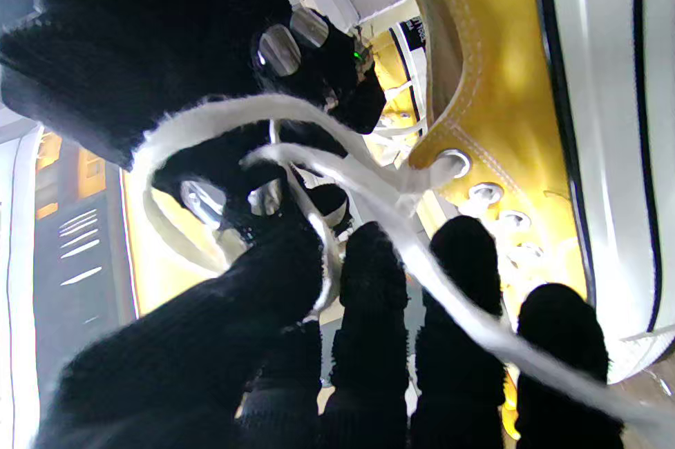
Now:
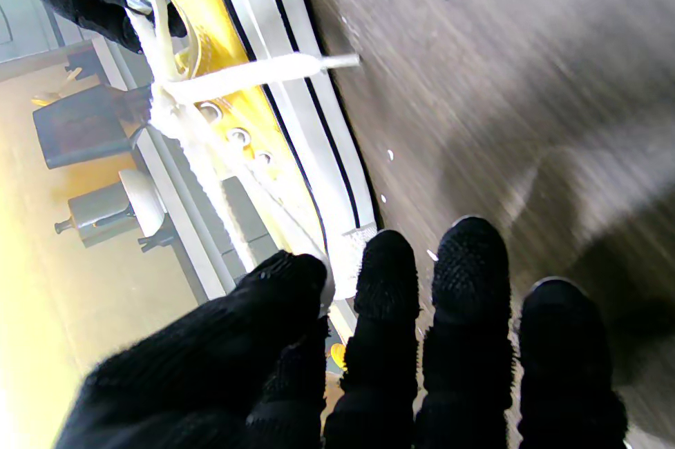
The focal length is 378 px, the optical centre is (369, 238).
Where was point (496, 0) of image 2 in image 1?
out of view
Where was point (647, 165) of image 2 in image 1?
out of view
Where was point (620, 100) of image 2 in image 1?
out of view
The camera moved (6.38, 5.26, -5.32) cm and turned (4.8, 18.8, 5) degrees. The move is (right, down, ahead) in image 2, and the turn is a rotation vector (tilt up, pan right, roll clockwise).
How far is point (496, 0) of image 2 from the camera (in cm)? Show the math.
In image 1: out of view, so can't triangulate
Estimated depth ≈ 8.5 cm
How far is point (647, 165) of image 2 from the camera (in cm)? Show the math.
In image 1: out of view, so can't triangulate
Estimated depth ≈ 7.3 cm
